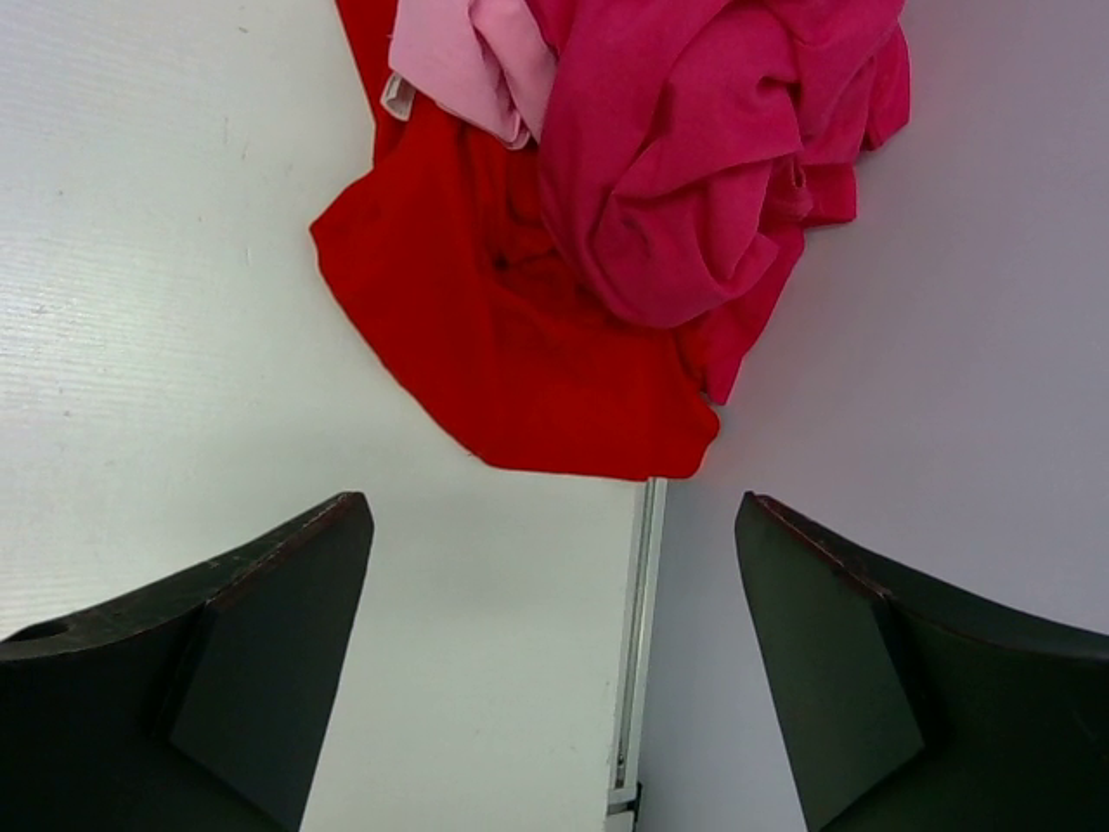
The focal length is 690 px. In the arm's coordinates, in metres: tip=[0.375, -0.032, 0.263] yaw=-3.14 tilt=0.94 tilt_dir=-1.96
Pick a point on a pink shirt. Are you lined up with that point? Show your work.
Pink shirt: pixel (693, 156)
Spot straight below the gripper: (339, 448)
Offset right in the image ≈ 0.133 m
Offset up in the image ≈ 0.136 m
Image right, in the arm's axes = (cos(yaw), sin(yaw)) = (cos(-3.14), sin(-3.14)) = (-1.000, -0.002)
Image up, in the arm's axes = (-sin(yaw), cos(yaw)) = (0.002, -1.000)
Move = offset right · image right + offset up · image up = 0.133 · (-1.000, -0.002) + 0.136 · (0.002, -1.000) = (-0.133, -0.136) m
Target = tip + move = (0.375, -0.032) + (-0.133, -0.136) = (0.242, -0.168) m
Distance to move = √((-0.133)² + (-0.136)²) = 0.190 m
Lined up (within 0.02 m)? 0.190 ≥ 0.02, so no
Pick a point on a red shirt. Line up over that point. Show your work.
Red shirt: pixel (505, 347)
Spot straight below the gripper: (339, 448)
Offset right in the image ≈ 0.085 m
Offset up in the image ≈ 0.057 m
Image right, in the arm's axes = (cos(yaw), sin(yaw)) = (cos(-3.14), sin(-3.14)) = (-1.000, -0.002)
Image up, in the arm's axes = (-sin(yaw), cos(yaw)) = (0.002, -1.000)
Move = offset right · image right + offset up · image up = 0.085 · (-1.000, -0.002) + 0.057 · (0.002, -1.000) = (-0.085, -0.057) m
Target = tip + move = (0.375, -0.032) + (-0.085, -0.057) = (0.290, -0.089) m
Distance to move = √((-0.085)² + (-0.057)²) = 0.102 m
Lined up before the move (within 0.02 m)? 0.102 ≥ 0.02, so no
